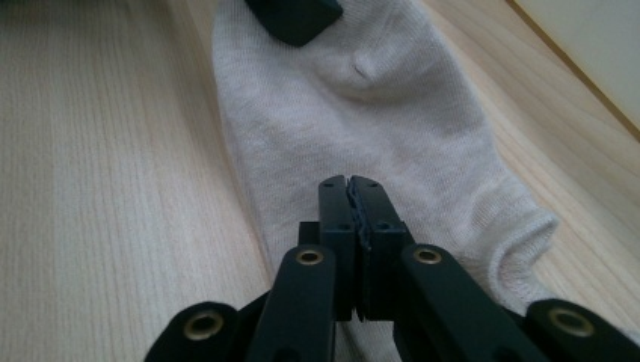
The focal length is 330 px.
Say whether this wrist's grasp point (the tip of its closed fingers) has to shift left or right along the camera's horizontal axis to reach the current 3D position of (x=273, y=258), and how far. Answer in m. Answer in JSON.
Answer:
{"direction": "left", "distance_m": 0.023}

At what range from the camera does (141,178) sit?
0.402 feet

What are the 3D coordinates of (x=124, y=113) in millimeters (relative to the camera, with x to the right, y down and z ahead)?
(-82, -28, 137)

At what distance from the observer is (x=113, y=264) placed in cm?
10.7

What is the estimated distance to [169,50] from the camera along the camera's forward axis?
0.16 m

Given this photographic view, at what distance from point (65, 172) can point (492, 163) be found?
0.15 metres

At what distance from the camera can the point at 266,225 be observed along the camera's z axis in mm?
100

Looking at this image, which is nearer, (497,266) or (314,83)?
(497,266)

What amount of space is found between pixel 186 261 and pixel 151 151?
0.05 meters

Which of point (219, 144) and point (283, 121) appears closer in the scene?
point (283, 121)

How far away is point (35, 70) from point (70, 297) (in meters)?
0.11

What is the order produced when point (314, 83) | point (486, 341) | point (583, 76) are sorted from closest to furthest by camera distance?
point (486, 341), point (314, 83), point (583, 76)

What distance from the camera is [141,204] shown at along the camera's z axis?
0.386 feet

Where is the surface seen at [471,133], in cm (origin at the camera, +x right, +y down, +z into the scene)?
(5.1, -1.6, 10.9)

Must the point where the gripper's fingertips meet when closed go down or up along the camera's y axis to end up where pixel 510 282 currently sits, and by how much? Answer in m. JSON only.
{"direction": "down", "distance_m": 0.021}

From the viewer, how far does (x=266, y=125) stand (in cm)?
10.9

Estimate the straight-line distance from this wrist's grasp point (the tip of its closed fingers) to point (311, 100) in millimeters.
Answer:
38

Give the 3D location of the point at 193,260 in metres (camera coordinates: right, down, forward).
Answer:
(-0.041, 0.026, 0.108)

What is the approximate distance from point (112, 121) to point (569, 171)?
7.32 inches

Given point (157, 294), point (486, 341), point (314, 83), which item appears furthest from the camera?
point (314, 83)

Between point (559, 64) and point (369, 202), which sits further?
point (559, 64)

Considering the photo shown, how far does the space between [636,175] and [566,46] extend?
0.218 feet

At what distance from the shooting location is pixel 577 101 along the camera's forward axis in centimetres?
14.6

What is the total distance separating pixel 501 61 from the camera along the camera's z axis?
0.517ft

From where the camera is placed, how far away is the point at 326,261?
0.206 feet

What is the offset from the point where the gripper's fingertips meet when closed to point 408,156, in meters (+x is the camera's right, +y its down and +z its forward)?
(0.021, -0.015, -0.004)

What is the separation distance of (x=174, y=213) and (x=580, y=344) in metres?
0.11
